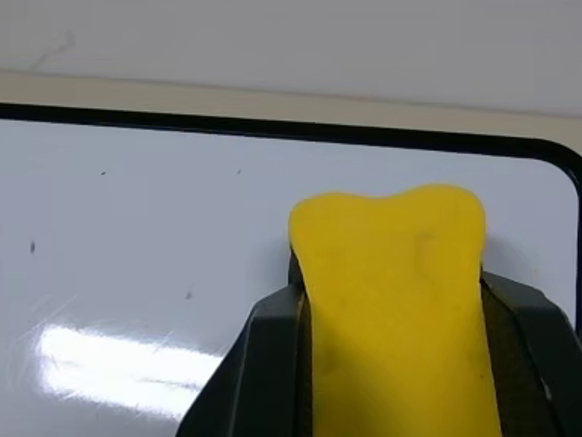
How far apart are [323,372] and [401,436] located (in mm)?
15

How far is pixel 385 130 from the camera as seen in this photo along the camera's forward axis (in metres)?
0.13

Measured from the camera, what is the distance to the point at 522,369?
73 millimetres

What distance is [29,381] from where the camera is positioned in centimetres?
11.3

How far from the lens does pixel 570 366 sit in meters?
0.07

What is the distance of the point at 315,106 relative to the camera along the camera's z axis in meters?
0.14

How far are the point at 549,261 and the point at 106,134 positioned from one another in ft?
0.33

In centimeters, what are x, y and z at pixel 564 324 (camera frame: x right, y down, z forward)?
(3.7, 1.4, 7.8)

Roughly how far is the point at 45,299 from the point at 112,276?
0.54 inches

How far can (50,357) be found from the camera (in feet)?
0.38

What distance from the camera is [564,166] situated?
0.12 m

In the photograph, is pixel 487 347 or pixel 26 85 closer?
pixel 487 347

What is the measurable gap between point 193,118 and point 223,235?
0.03m

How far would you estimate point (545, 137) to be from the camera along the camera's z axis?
0.12 meters

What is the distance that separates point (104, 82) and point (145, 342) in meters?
0.07

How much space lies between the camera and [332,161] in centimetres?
12.8

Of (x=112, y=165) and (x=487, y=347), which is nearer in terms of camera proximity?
(x=487, y=347)

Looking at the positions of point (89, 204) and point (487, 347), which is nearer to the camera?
point (487, 347)

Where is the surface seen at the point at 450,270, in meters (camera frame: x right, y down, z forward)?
(0.026, 0.009, 0.096)

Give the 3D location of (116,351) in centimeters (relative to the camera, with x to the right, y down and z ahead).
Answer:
(-3.3, 2.5, 11.4)
